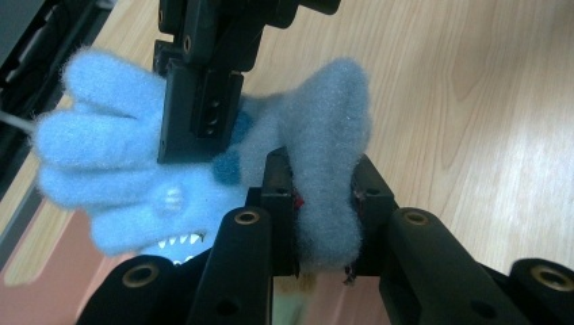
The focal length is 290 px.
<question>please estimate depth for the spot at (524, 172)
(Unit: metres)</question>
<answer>The camera is 0.201 metres from the spot at (524, 172).</answer>
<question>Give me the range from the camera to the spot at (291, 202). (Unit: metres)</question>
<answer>It's 0.074 metres away.</answer>
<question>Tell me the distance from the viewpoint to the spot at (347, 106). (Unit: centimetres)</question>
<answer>Its depth is about 8.5 centimetres.</answer>
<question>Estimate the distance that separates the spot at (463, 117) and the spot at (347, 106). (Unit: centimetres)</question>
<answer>About 18.5 centimetres apart.</answer>
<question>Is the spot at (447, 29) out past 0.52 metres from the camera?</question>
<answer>Nope.</answer>
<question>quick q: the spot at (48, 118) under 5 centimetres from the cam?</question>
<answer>Nope.</answer>
